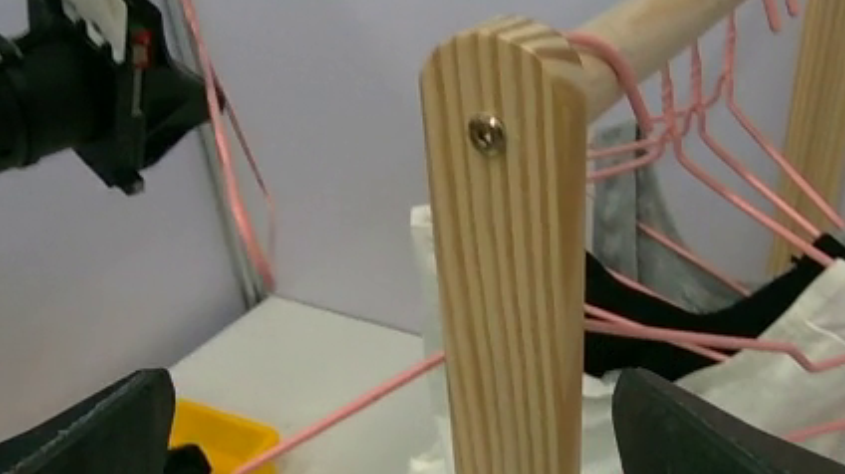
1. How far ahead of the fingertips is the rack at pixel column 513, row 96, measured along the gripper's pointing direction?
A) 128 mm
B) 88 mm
B
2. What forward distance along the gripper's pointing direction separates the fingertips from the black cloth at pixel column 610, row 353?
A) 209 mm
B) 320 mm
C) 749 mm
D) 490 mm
A
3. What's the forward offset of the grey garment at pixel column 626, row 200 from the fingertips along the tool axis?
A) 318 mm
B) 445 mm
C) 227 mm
A
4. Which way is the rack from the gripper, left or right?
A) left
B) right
B
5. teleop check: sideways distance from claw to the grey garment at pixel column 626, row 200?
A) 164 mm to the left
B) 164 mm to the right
B
